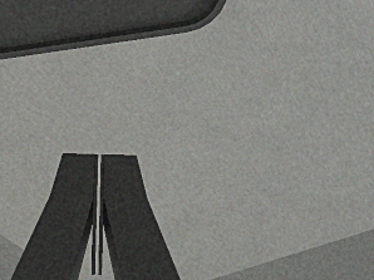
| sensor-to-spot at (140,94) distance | 39.0 cm |
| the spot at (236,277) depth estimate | 272.9 cm |
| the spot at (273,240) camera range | 61.2 cm |
